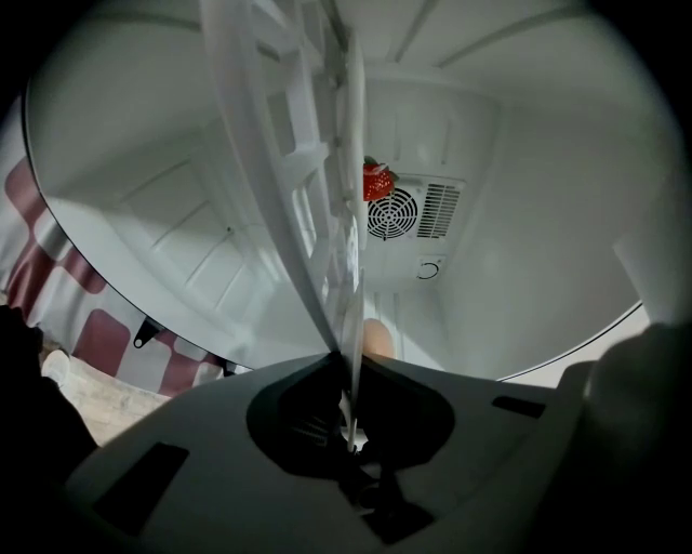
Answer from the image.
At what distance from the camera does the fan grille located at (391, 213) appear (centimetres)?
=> It's 20.6 centimetres away.
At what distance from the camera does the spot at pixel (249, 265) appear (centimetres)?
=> It's 28.2 centimetres away.
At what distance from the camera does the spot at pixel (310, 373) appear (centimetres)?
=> It's 7.5 centimetres away.
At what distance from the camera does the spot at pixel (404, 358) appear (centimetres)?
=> It's 24.4 centimetres away.
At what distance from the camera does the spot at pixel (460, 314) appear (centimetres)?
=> It's 23.6 centimetres away.
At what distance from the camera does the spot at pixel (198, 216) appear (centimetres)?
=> It's 16.6 centimetres away.
